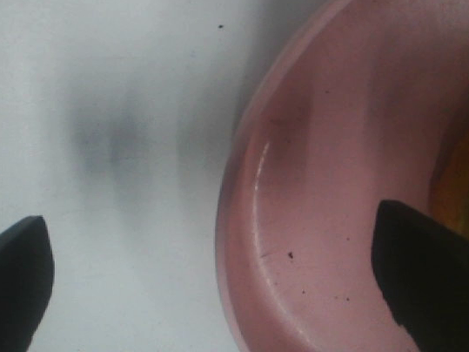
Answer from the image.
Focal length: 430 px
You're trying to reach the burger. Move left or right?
right
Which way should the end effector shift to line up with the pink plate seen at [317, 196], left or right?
right
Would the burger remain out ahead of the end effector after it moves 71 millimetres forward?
nope
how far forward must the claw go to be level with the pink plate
around 37 millimetres
